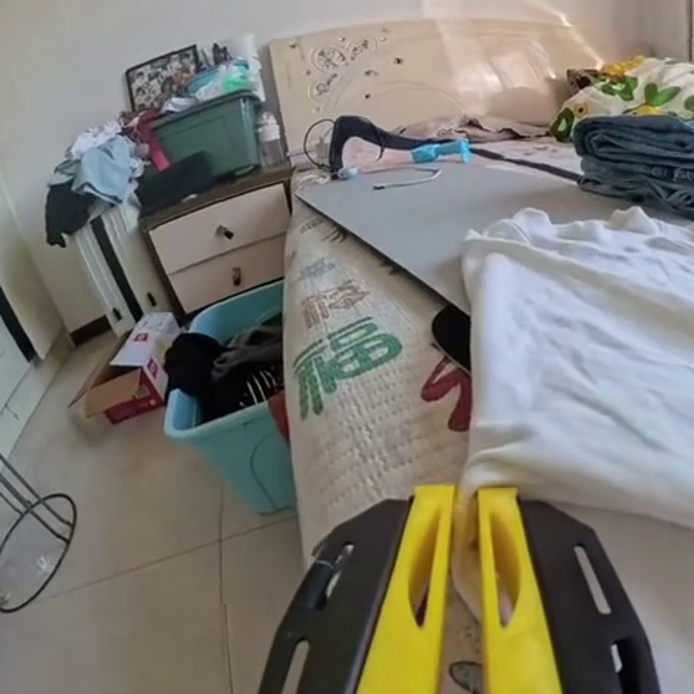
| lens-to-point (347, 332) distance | 13.2 inches |
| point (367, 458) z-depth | 7.8 inches |
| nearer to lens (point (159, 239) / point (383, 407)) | point (383, 407) |
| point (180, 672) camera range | 20.5 inches |
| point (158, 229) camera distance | 53.9 inches |
